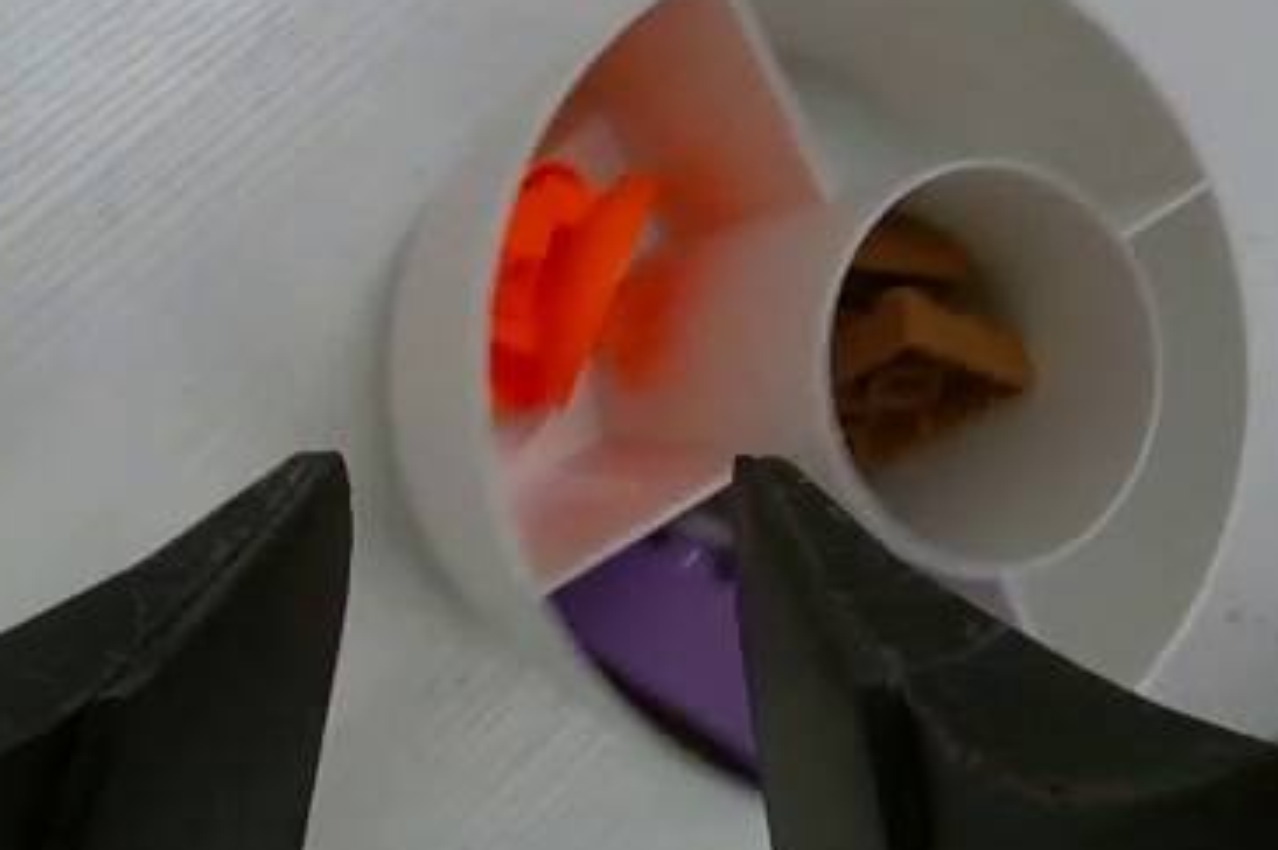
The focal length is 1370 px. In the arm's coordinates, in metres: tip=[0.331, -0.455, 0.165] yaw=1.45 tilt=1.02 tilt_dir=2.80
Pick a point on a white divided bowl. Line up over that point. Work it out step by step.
White divided bowl: pixel (828, 85)
Spot straight below the gripper: (321, 474)
Gap right in the image ≈ 0.106 m
Gap up in the image ≈ 0.084 m
Image right, in the arm's axes = (cos(yaw), sin(yaw)) = (cos(1.45), sin(1.45)) = (0.121, 0.993)
Image up, in the arm's axes = (-sin(yaw), cos(yaw)) = (-0.993, 0.121)
Move = gap right * image right + gap up * image up = 0.106 * (0.121, 0.993) + 0.084 * (-0.993, 0.121) = (-0.071, 0.115) m
New position = tip + move = (0.331, -0.455) + (-0.071, 0.115) = (0.260, -0.340) m
Distance to move = sqrt((-0.071)^2 + 0.115^2) = 0.135 m
Lined up already (within 0.02 m)? 0.135 >= 0.02, so no
